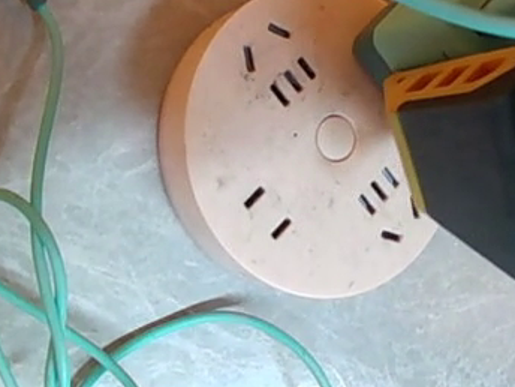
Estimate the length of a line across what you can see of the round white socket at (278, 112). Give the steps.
Real size ~ 9.3 cm
Endpoints: (253, 0), (320, 297)
Size in the image = sqrt((320 - 253)**2 + (297 - 0)**2) = 304 px
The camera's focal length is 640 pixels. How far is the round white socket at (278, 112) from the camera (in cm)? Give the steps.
Depth = focal length * real size / size in the image = 640 * 9.3 / 304 = 19.6 cm
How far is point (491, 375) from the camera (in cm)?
25.9
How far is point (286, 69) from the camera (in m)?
0.191
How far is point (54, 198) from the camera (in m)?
0.178
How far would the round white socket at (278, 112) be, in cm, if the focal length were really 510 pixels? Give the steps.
Depth = focal length * real size / size in the image = 510 * 9.3 / 304 = 15.6 cm
